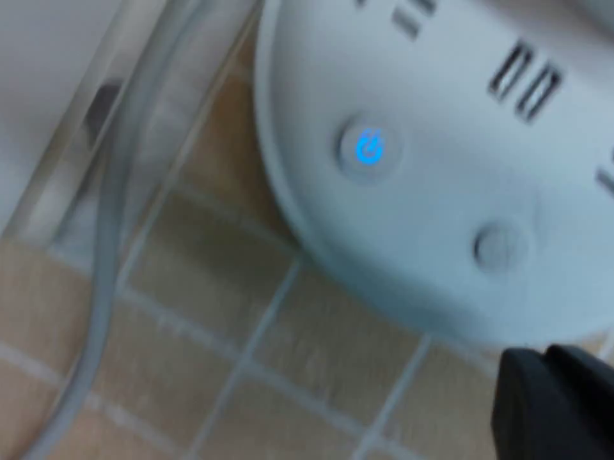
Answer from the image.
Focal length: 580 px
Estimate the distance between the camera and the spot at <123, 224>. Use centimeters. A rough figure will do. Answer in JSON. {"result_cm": 19}
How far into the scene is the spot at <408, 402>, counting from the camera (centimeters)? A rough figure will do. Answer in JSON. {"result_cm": 19}
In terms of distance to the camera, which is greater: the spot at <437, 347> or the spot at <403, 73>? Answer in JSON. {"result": "spot at <437, 347>"}
